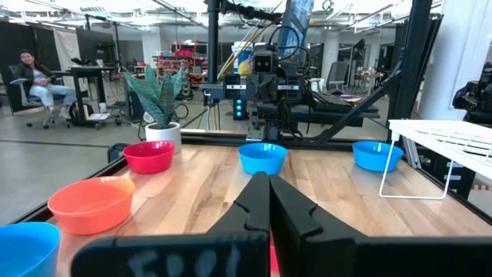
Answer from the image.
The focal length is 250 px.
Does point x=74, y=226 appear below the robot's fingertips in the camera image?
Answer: Yes.
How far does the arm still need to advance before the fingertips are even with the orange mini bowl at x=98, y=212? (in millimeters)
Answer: About 169 millimeters.
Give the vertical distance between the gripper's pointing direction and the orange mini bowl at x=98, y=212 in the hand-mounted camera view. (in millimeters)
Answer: A correction of 139 millimeters down.
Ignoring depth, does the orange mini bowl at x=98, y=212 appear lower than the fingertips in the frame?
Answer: Yes.
